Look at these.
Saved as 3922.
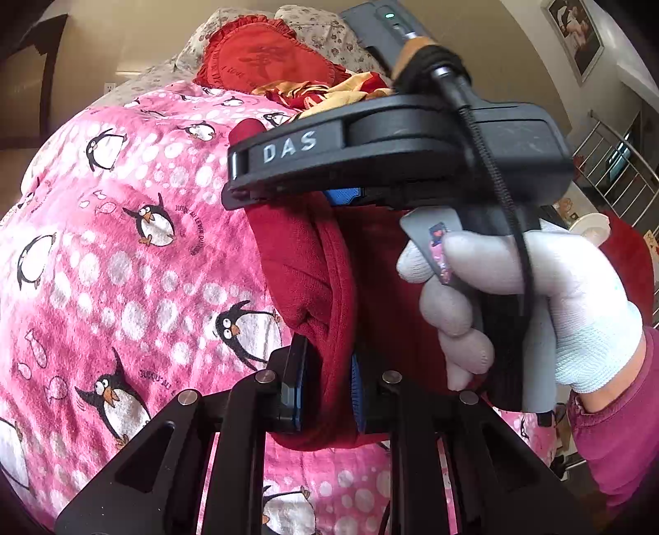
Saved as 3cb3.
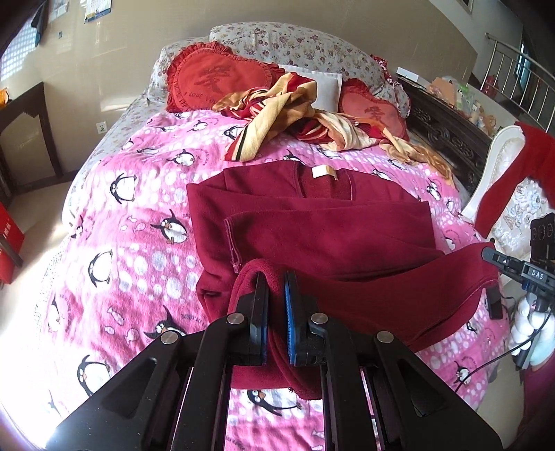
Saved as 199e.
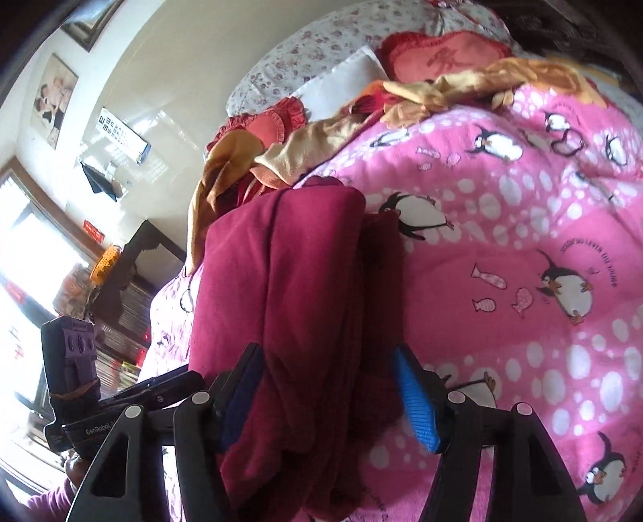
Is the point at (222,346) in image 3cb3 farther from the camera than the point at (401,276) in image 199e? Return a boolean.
false

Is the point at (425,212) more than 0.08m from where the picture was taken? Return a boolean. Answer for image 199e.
true

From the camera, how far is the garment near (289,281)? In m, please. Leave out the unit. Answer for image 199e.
0.15

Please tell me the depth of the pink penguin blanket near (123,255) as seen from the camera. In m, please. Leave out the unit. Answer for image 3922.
0.13

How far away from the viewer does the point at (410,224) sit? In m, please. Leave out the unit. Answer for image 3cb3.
0.31

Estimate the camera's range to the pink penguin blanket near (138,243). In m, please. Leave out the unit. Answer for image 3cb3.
0.22

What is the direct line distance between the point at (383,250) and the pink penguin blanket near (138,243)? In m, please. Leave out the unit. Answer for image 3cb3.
0.33

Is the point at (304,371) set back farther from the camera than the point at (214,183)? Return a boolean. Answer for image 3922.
false

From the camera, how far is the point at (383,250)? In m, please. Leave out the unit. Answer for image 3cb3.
0.28

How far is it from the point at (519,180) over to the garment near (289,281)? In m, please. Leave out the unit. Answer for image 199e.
0.19

